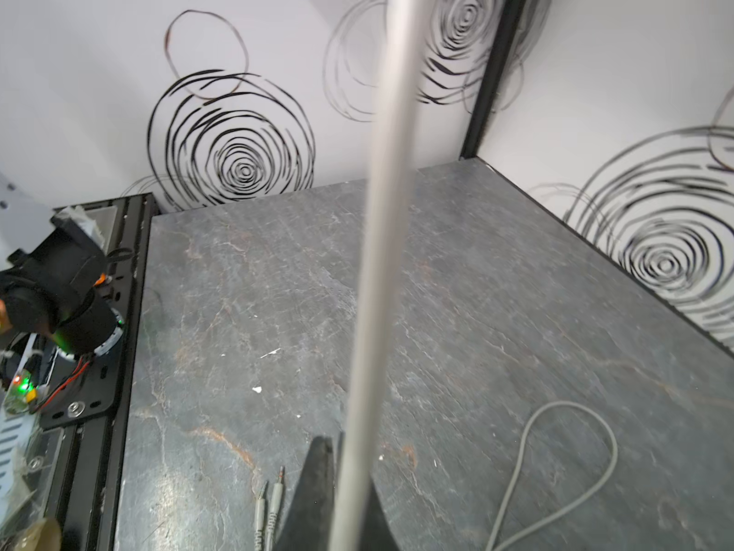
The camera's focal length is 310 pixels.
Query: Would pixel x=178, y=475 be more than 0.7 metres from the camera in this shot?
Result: no
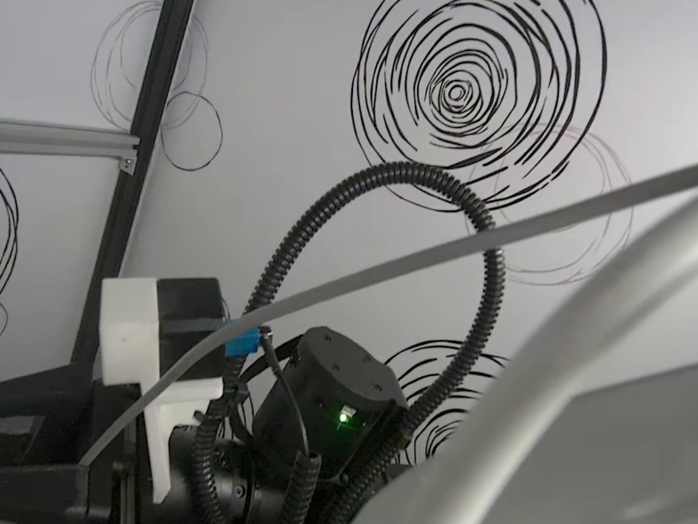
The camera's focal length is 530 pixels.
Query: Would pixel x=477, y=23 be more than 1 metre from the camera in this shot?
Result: no
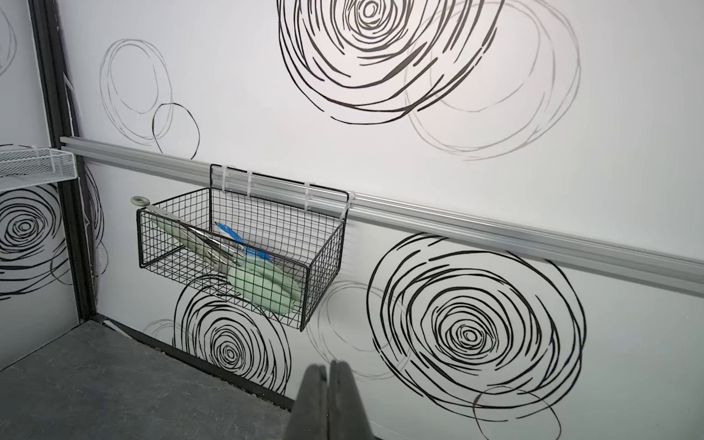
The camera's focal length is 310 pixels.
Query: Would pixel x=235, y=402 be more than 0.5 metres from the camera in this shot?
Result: yes
